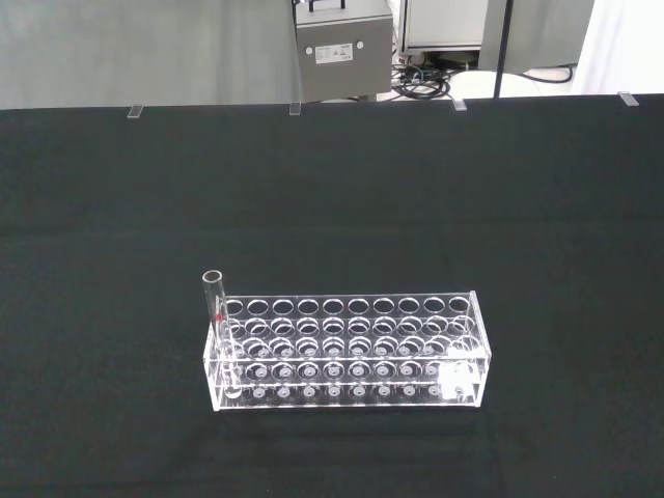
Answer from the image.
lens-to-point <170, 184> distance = 88 centimeters
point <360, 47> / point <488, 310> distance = 142 centimeters
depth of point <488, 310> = 69 centimeters
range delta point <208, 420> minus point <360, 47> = -135 centimeters
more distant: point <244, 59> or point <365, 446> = point <244, 59>
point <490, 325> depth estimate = 68 centimeters
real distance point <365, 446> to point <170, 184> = 49 centimeters
